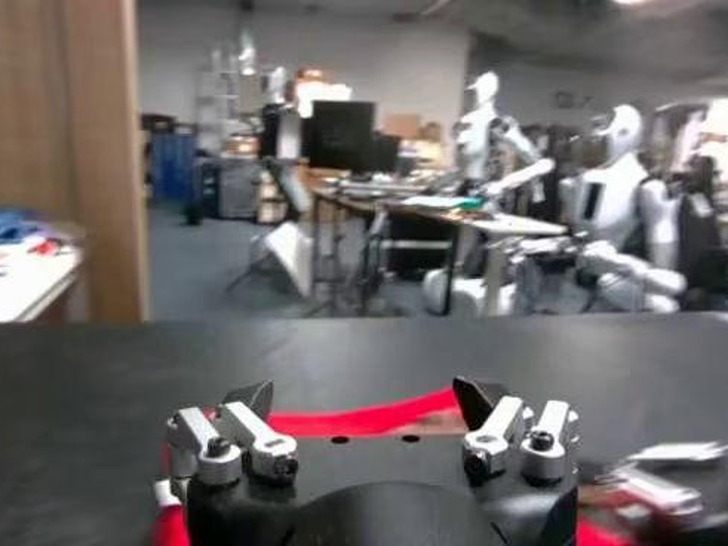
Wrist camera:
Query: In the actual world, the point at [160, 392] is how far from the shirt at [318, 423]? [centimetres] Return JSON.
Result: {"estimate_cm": 16.2}
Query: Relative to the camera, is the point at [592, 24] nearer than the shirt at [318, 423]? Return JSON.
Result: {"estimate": false}
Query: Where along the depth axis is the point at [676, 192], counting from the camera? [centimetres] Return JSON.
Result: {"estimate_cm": 183.4}
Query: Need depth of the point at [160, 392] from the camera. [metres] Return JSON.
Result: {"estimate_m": 0.468}
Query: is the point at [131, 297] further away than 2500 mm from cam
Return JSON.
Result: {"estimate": false}
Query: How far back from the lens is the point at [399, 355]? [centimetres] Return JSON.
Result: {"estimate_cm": 60.0}
